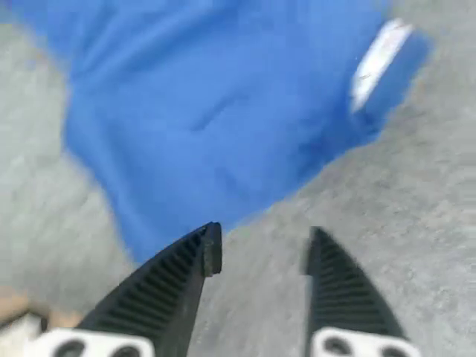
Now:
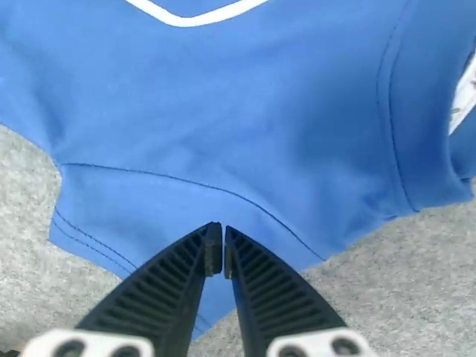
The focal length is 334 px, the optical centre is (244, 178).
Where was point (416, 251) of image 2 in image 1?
[371, 195]
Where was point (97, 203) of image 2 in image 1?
[107, 128]
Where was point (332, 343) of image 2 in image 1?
on the gripper
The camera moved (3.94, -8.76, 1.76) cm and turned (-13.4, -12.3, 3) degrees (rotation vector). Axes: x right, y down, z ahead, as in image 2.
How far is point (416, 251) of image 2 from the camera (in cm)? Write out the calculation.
Same point in image 1: (371, 195)
Lens distortion: small
Without the rotation = (371, 195) rotated by (13.4, 12.3, -3) degrees = (464, 103)
Disparity in y = 103 - 251 = -148 px
Pixels from centre = 103 - 178 = -75 px
Depth = (focal length * move down - pixels from centre * move ahead) / disparity = (334 * (-8.76) - (-75) * 1.76) / (-148) = (-2925.84 - (-132)) / (-148) = -2793.84 / (-148) = 18.9 cm
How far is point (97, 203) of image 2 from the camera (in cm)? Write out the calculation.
Same point in image 1: (107, 128)
Lens distortion: small
Without the rotation = (107, 128) rotated by (13.4, 12.3, -3) degrees = (175, 55)
Disparity in y = 55 - 203 = -148 px
Pixels from centre = 55 - 178 = -123 px
Depth = (focal length * move down - pixels from centre * move ahead) / disparity = (334 * (-8.76) - (-123) * 1.76) / (-148) = (-2925.84 - (-216.48)) / (-148) = -2709.36 / (-148) = 18.3 cm
